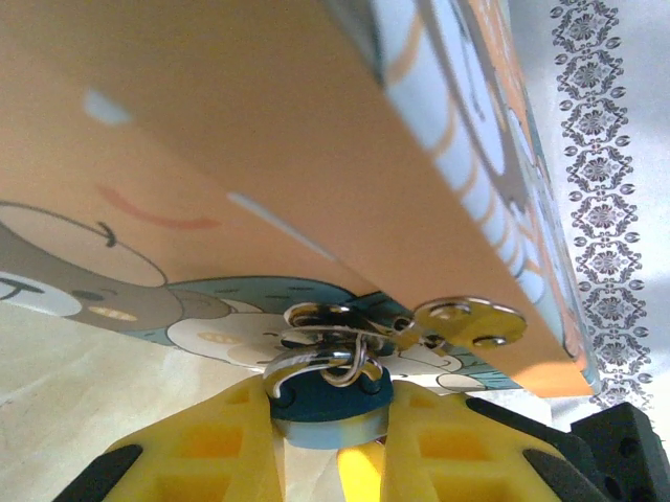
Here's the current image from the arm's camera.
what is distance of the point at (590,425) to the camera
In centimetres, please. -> ~14.5 centimetres
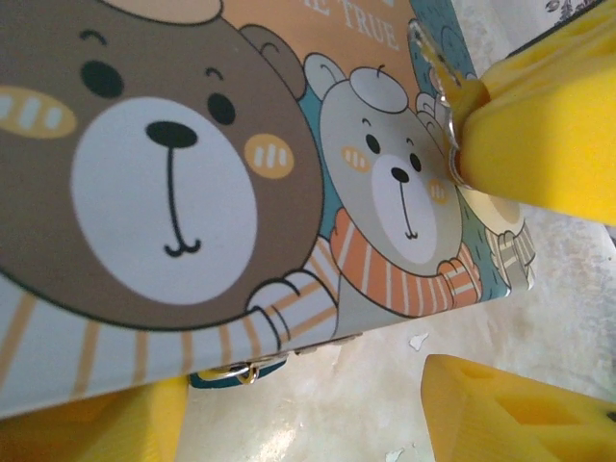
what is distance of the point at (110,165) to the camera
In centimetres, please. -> ~4.0 centimetres
